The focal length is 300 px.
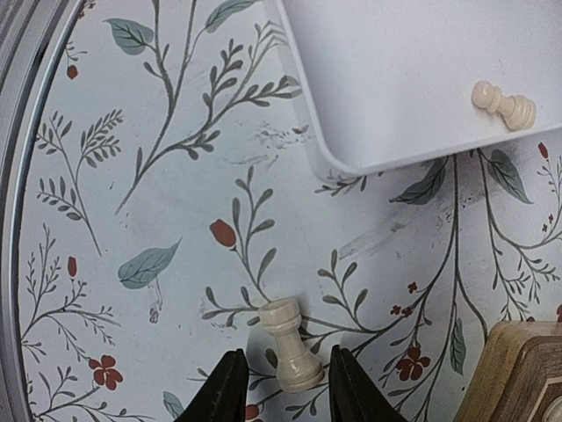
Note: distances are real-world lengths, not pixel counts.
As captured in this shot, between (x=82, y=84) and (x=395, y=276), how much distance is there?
0.499 feet

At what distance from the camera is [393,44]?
101mm

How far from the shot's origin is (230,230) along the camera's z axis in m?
0.10

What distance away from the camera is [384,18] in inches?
3.98

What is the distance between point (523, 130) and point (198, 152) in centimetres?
13.0

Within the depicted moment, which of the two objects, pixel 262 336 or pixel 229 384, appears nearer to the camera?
pixel 229 384

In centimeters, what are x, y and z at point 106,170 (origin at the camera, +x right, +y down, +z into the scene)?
(-6.9, -1.5, 10.4)

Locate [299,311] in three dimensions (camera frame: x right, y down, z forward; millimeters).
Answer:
(6, 36, 102)

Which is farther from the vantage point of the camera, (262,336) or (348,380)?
(262,336)

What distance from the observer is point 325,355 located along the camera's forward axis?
0.337ft

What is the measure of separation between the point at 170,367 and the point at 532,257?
0.539 feet

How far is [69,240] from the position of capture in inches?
4.09

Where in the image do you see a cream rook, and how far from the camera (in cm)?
[290, 347], 9.9 cm

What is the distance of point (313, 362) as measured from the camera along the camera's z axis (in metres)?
0.10

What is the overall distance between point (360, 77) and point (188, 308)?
106 millimetres

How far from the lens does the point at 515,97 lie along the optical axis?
0.09 m

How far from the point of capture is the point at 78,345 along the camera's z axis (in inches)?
4.08
